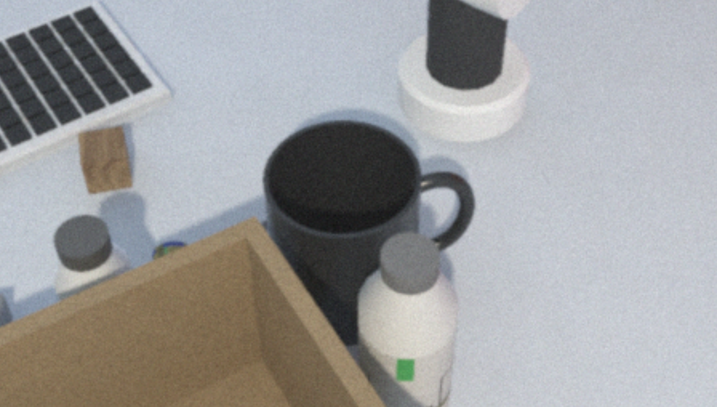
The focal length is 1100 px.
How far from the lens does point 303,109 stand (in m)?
0.81

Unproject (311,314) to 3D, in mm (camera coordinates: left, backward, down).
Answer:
(23, -545, 55)

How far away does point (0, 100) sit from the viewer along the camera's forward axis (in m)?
0.80

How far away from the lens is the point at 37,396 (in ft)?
1.89

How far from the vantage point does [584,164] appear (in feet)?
2.54

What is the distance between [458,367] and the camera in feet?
2.18

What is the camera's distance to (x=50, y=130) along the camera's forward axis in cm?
77.9

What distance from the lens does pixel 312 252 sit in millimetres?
612

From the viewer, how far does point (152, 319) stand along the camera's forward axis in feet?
1.91

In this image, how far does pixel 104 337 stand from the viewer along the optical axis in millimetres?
572
